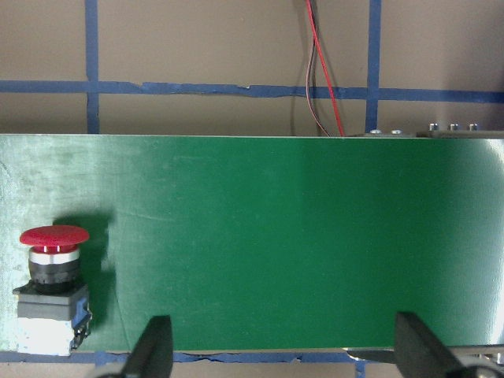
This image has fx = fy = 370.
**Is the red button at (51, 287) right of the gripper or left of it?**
left

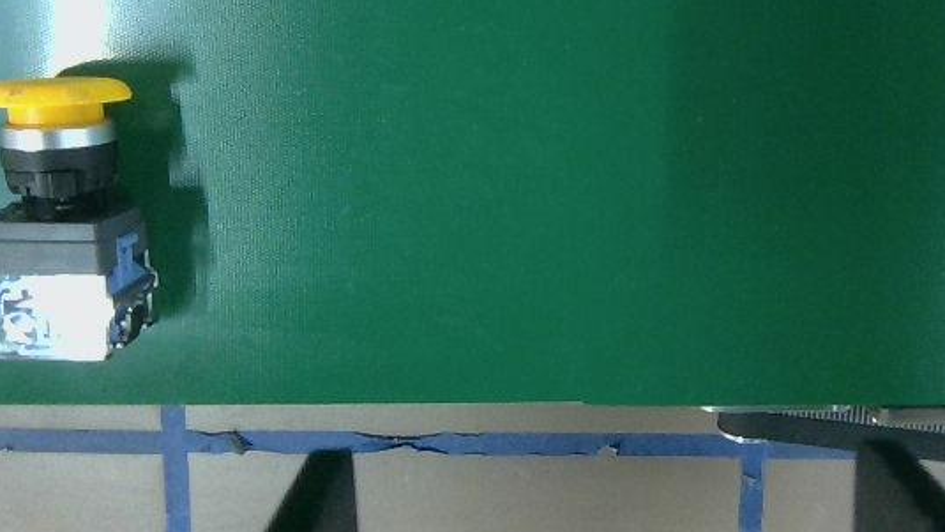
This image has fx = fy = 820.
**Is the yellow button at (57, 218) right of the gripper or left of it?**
left

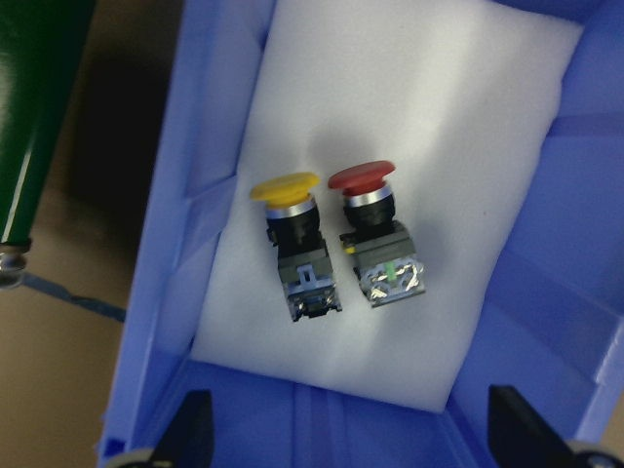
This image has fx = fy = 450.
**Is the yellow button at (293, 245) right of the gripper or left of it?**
left

